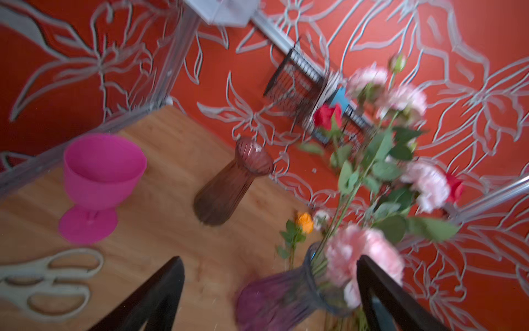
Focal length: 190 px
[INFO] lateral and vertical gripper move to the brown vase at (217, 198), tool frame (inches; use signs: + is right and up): (-4, -7)
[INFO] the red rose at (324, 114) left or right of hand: right
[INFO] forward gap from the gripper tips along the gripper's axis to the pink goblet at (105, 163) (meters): 0.18
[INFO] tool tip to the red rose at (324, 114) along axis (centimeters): 28
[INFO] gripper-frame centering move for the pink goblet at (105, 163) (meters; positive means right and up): (-0.24, -0.04)
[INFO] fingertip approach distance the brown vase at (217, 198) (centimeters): 28
